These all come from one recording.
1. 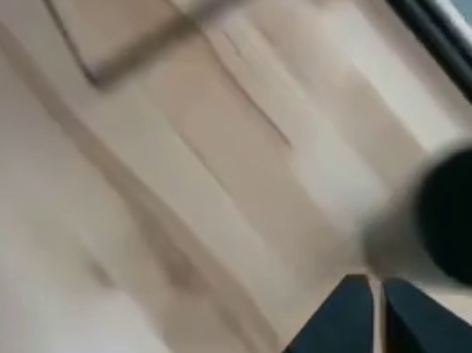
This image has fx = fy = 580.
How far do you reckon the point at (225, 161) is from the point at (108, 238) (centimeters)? 8.8
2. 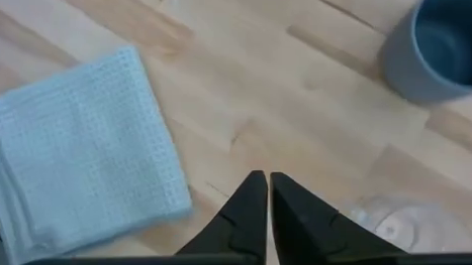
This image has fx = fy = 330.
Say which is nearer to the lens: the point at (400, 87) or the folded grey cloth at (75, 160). point at (400, 87)
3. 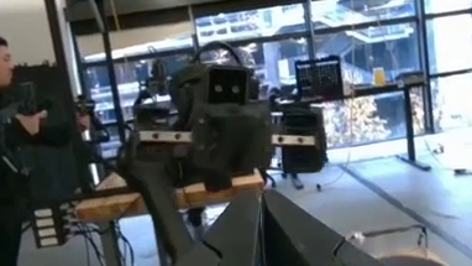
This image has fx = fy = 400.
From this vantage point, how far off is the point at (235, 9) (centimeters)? 471.7
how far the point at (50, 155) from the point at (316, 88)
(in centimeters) 302.4
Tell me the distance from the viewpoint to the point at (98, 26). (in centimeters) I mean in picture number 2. 34.8
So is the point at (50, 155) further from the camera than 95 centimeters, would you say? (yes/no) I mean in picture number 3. yes
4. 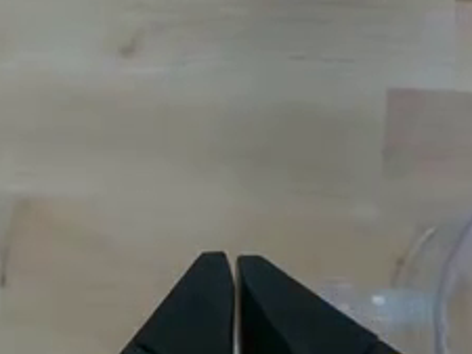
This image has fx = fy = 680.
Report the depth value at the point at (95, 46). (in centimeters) 23.6
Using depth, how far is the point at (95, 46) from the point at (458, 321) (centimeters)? 14.8
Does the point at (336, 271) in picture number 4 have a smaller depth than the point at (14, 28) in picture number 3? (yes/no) yes
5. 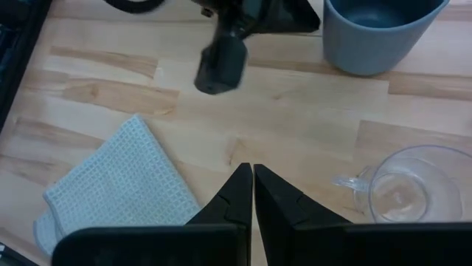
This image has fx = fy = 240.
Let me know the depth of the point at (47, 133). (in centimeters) 37.6
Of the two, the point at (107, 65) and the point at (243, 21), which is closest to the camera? point at (243, 21)
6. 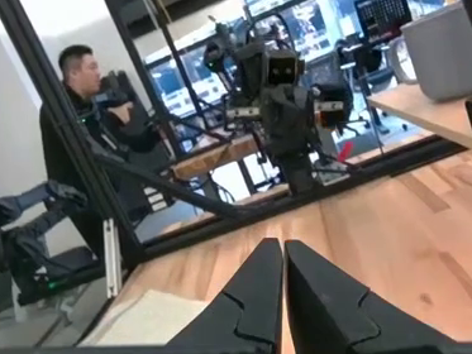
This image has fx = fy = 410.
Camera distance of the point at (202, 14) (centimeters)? 490.9
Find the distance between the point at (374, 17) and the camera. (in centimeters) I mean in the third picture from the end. 22.8
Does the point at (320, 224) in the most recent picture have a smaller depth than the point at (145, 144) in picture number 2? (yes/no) no
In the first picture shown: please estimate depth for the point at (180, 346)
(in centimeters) 36.9
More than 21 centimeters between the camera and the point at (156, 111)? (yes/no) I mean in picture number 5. yes
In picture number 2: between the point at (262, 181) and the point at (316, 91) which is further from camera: point at (316, 91)
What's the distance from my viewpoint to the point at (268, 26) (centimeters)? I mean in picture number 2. 32.1
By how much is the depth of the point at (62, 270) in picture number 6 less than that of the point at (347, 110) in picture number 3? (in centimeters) 383.3
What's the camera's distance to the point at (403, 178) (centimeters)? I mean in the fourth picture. 22.0
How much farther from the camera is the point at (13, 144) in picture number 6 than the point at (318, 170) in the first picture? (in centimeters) 377.7
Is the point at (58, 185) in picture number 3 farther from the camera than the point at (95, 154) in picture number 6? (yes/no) yes
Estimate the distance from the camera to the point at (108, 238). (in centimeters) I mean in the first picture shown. 38.3
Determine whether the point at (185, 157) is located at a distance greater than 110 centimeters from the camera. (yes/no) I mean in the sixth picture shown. yes
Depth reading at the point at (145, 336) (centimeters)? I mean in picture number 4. 7.5
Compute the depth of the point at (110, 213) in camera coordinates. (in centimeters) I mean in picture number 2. 32.3
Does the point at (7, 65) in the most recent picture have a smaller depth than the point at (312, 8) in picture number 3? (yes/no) yes
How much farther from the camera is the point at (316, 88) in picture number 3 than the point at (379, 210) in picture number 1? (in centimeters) 387.8
